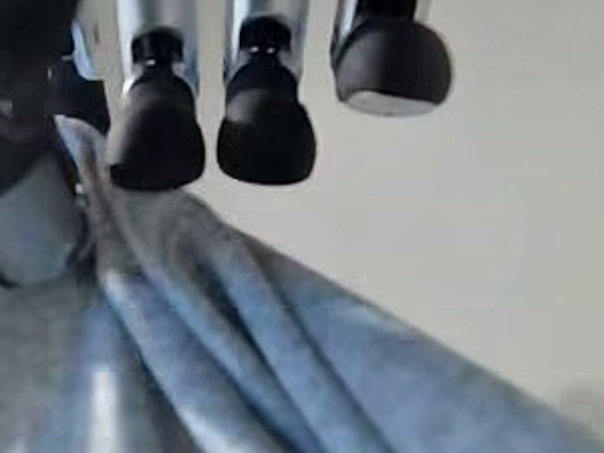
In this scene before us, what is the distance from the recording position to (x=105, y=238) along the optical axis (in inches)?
4.58

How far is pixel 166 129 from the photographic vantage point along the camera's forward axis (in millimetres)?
120

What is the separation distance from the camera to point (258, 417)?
9.8 cm

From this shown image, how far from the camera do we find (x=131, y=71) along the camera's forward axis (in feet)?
0.434

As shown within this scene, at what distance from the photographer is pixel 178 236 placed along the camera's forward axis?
0.380 ft

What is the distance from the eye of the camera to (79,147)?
124 mm

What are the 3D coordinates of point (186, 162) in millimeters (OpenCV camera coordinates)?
(-23, -13, 121)

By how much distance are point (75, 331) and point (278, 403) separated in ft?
0.125

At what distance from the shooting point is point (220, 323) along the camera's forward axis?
4.05 inches

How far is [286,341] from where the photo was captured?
0.101 meters

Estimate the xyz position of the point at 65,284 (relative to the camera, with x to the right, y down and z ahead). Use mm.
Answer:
(-44, 11, 114)

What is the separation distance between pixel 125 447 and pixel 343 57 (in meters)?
0.083

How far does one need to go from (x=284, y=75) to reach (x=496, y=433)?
0.081 m

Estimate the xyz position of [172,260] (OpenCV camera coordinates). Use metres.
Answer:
(-0.023, 0.006, 0.112)

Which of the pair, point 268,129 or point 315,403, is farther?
point 268,129

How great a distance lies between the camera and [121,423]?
9.3cm

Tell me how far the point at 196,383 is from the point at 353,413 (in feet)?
0.077

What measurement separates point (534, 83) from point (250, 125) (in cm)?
42.9
